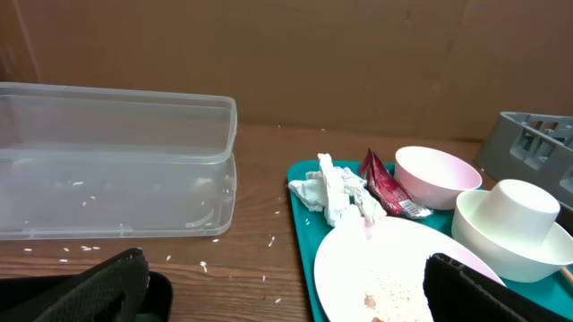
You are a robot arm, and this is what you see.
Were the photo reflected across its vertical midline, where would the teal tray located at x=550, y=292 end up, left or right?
left
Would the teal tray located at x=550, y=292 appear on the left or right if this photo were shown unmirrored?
right
